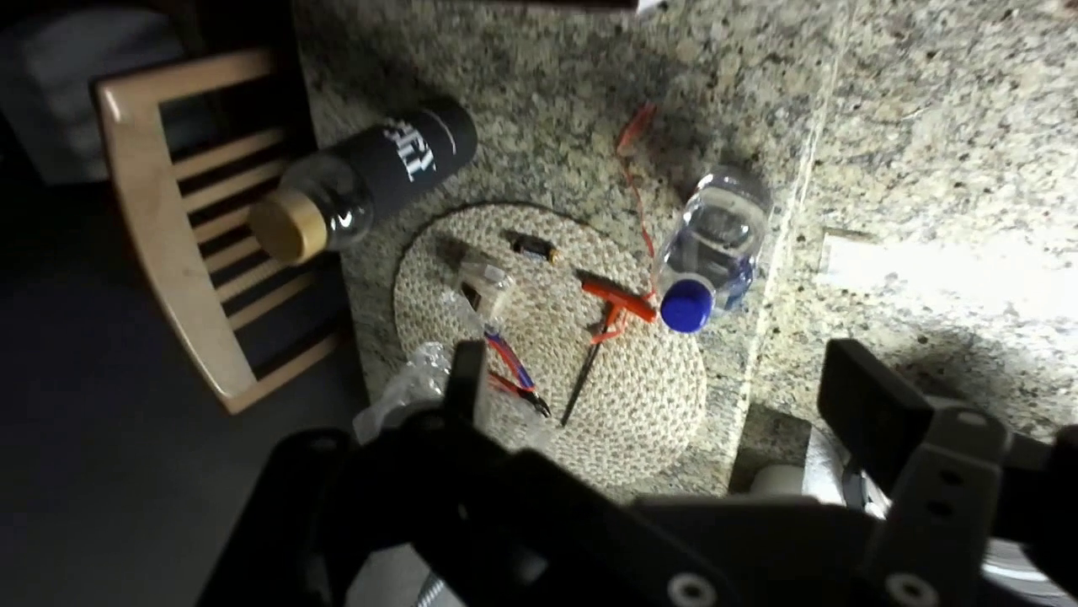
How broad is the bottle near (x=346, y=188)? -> approximately 6.6 centimeters
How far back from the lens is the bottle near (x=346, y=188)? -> approximately 45.2 centimeters
